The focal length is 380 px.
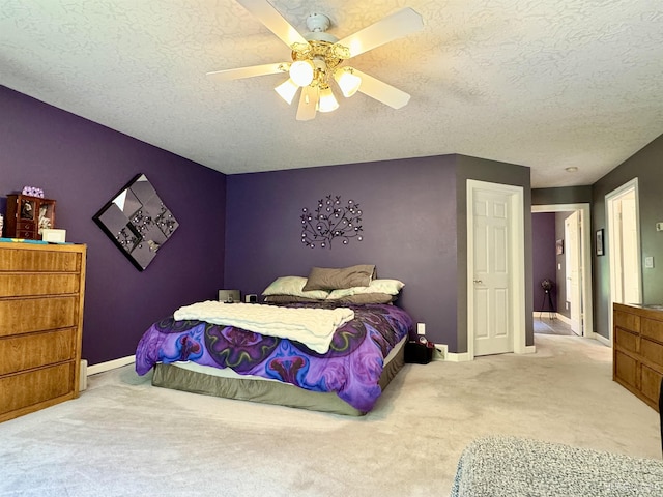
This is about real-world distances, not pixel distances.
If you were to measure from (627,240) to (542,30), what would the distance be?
401 centimetres

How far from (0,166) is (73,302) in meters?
1.16

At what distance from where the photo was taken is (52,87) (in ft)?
9.29

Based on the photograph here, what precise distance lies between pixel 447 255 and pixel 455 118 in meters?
1.59

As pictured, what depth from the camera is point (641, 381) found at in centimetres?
294

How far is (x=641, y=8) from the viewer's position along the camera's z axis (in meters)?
1.86

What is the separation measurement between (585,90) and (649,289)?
2.39 metres

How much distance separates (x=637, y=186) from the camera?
409 centimetres

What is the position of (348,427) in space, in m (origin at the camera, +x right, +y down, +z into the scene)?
(0.11, 1.11, 2.36)

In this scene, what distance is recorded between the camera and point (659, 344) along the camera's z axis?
275cm

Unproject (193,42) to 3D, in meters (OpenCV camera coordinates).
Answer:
(-0.81, -1.20, 2.22)

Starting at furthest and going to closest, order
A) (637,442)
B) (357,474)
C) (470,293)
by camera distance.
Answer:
(470,293) → (637,442) → (357,474)

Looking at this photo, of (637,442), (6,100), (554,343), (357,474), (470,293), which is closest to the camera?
(357,474)

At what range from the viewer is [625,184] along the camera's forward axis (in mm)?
4402

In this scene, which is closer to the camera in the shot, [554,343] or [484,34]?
[484,34]

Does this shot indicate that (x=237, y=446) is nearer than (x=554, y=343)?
Yes

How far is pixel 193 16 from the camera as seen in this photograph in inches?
77.9

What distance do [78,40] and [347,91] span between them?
1601 mm

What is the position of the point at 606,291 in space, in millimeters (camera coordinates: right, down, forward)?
(3706, 579, 5125)

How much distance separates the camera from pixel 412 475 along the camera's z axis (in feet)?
5.96

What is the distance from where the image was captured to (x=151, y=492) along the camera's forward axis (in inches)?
65.4

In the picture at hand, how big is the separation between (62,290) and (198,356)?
1.08 meters
